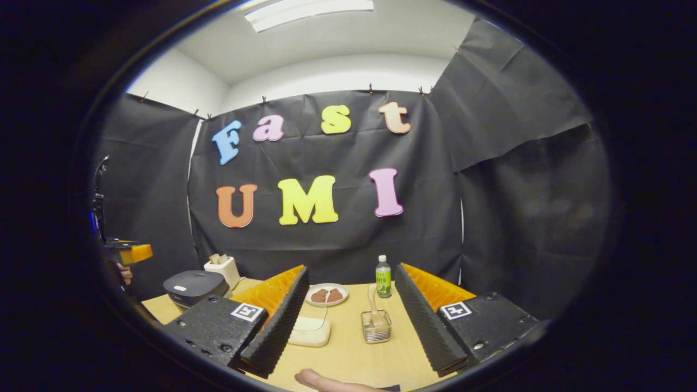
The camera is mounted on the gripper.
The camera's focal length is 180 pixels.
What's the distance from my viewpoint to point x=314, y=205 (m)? 1.03 metres
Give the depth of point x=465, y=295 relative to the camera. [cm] 8 centimetres
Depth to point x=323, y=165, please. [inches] 42 inches
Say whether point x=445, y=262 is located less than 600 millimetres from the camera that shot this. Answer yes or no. No
